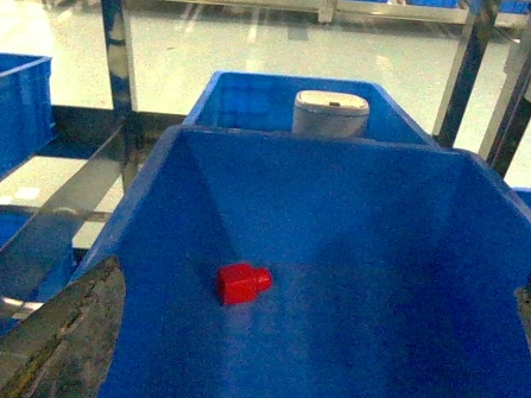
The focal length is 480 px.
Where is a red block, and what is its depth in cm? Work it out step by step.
Pixel: (242, 283)
Edge pixels: (216, 287), (271, 278)
Size in the image = √((271 - 216)² + (287 - 278)²) = 56 px
Physical size ≈ 6.2 cm
Distance from the camera = focal length × physical size / size in the image = 480 × 6.2 / 56 = 53.1 cm
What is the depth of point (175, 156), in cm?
49.6
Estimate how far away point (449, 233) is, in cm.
56.0
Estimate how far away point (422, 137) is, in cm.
68.3
